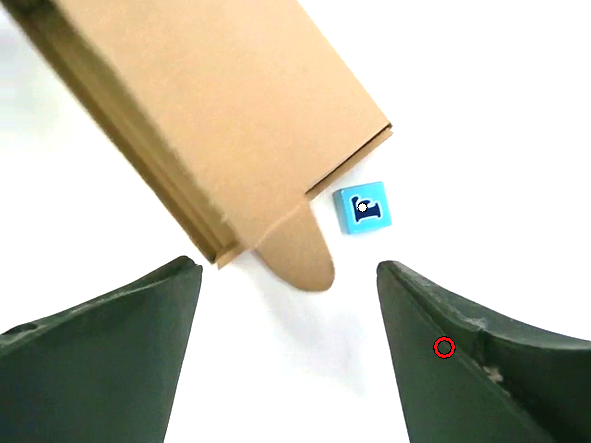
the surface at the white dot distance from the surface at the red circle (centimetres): 14.5
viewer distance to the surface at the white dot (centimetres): 22.2
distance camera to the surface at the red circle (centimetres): 8.2
